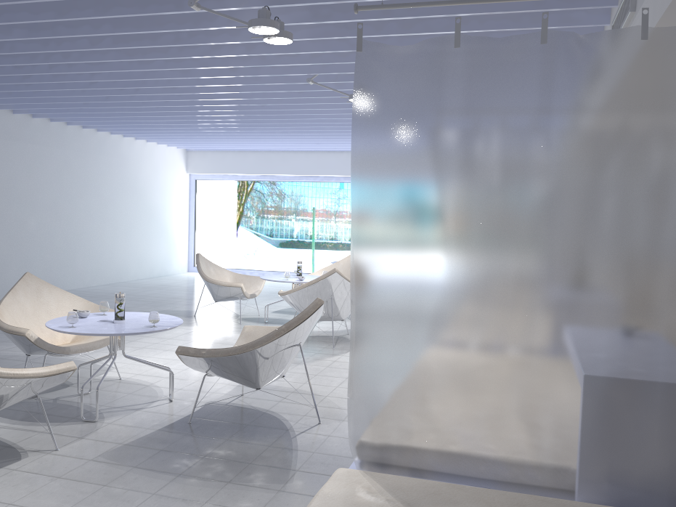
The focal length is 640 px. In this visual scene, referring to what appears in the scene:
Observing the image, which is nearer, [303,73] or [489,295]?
[489,295]

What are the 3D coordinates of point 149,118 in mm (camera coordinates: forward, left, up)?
(8739, 2563, 1828)

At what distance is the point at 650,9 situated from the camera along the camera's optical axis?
2.56 m

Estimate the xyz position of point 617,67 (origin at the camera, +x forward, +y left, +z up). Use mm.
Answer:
(2013, -870, 580)

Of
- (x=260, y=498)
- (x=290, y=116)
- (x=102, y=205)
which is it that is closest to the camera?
(x=260, y=498)

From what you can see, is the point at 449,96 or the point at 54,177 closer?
the point at 449,96

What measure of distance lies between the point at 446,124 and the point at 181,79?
465cm

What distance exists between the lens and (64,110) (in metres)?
8.29

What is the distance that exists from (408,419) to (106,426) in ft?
7.09

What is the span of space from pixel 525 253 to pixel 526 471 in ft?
2.39

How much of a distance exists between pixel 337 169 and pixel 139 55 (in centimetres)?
705

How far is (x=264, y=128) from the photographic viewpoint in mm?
9405

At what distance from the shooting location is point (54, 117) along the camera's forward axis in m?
8.75

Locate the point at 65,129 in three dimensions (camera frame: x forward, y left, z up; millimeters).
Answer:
(9500, 4022, 1828)

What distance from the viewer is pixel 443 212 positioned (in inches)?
86.4

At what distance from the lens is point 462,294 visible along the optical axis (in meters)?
2.17

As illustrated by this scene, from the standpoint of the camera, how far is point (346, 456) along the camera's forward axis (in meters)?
3.35

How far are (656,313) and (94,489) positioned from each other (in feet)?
7.87

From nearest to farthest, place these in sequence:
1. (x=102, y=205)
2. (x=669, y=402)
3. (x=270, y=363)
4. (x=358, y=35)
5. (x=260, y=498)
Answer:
1. (x=669, y=402)
2. (x=358, y=35)
3. (x=260, y=498)
4. (x=270, y=363)
5. (x=102, y=205)

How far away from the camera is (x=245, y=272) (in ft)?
42.1

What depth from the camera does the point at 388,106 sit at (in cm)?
221

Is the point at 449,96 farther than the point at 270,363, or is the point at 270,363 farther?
the point at 270,363

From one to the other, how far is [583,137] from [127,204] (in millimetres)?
10055
